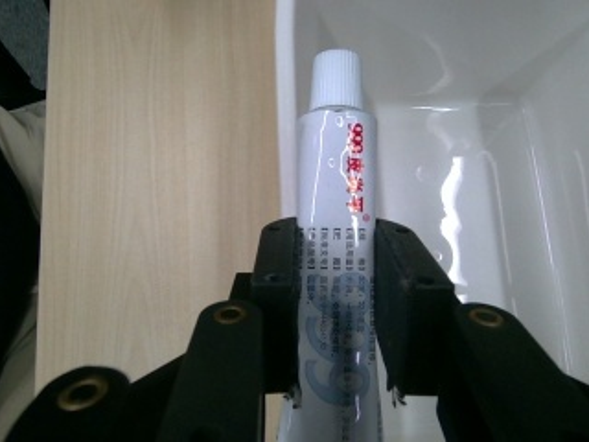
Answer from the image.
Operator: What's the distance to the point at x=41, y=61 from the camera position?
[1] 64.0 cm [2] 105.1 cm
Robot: 2
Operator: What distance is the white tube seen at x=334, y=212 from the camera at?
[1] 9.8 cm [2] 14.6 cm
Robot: 1
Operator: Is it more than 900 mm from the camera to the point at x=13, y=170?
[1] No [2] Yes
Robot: 1
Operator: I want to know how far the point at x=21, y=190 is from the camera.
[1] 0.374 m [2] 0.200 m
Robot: 1
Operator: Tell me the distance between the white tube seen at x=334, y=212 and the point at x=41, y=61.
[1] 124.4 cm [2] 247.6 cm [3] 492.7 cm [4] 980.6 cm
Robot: 1
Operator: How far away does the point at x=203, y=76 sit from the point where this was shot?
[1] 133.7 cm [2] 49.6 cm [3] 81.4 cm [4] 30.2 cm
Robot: 4
